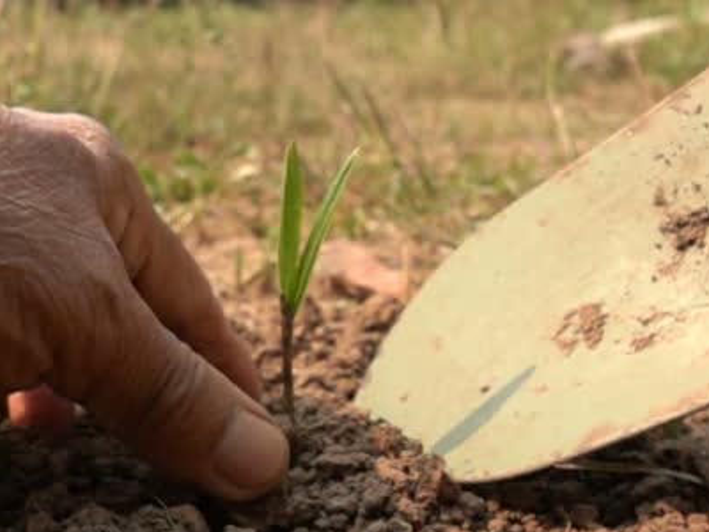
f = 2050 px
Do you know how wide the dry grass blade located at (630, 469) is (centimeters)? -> About 0.2 centimeters across.
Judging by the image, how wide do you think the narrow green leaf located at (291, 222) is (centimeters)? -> It measures about 0.6 centimeters.
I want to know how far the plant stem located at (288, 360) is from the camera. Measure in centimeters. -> Roughly 53.6 centimeters.
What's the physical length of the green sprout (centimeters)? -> I'd say 7.2 centimeters.
